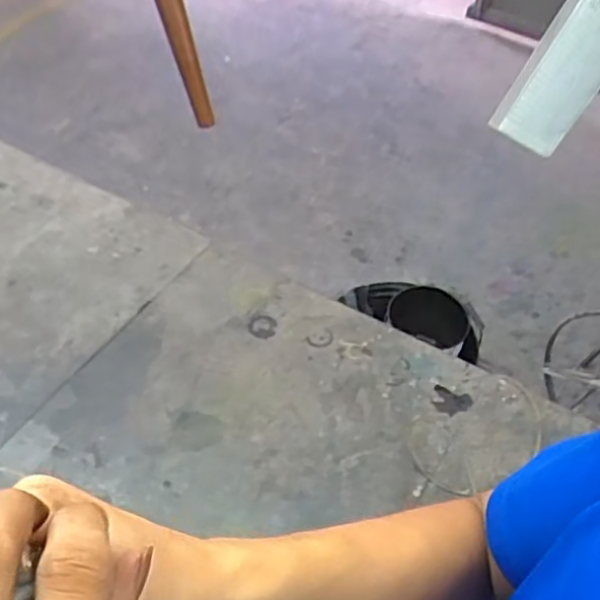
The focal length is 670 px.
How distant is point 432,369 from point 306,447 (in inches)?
17.06

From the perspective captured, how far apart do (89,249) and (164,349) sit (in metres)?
0.505

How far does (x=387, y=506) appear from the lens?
1684 millimetres

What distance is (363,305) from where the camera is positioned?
2524 mm

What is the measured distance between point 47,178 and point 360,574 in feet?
7.847

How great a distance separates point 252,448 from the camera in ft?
5.710

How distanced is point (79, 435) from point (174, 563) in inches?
66.62

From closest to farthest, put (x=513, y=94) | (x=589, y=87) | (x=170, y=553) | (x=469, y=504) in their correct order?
1. (x=170, y=553)
2. (x=469, y=504)
3. (x=513, y=94)
4. (x=589, y=87)

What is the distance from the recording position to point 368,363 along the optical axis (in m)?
1.910

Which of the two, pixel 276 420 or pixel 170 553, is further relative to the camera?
pixel 276 420

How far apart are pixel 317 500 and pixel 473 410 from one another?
0.497 meters

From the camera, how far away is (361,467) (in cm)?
170.3

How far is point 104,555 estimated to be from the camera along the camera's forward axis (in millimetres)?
193

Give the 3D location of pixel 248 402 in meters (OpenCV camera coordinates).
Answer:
(-0.138, 0.288, 1.846)

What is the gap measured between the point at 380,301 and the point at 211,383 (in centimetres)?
85.4

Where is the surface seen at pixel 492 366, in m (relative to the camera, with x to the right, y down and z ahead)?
(0.775, 0.271, 2.641)

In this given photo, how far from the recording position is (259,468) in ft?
5.591

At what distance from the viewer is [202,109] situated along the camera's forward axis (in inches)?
40.54

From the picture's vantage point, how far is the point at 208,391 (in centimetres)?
187.8

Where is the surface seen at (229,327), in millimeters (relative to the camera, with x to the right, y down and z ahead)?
(-205, 91, 2028)

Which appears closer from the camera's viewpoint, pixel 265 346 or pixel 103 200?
pixel 265 346

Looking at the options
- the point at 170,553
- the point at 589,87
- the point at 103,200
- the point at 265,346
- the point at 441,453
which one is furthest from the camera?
the point at 103,200

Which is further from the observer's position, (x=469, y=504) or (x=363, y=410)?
(x=363, y=410)
